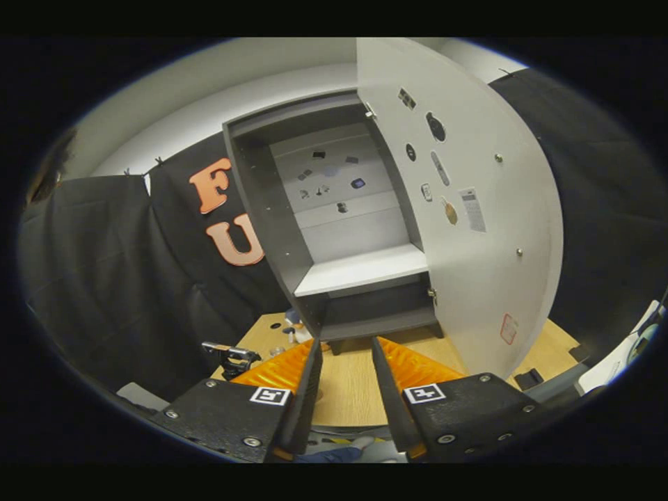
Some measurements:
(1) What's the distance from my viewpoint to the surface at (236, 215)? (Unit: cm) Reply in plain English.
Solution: From the viewpoint of this photo, the surface at (236, 215) is 88.7 centimeters away.
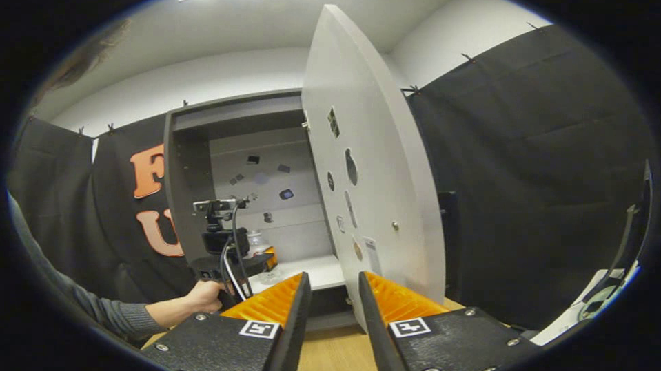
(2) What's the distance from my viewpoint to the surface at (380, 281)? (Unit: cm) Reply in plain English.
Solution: From the viewpoint of this photo, the surface at (380, 281) is 12.2 centimeters away.
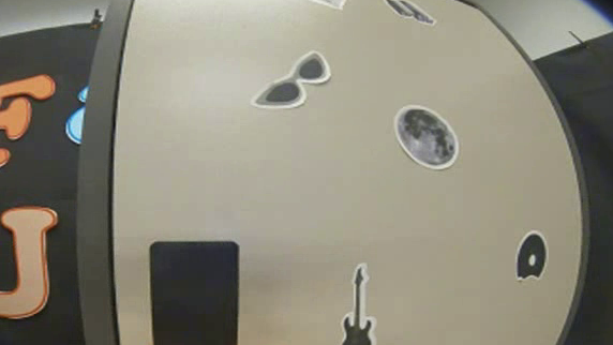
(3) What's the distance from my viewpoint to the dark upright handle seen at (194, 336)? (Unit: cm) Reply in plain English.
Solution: From the viewpoint of this photo, the dark upright handle seen at (194, 336) is 11.4 centimeters away.
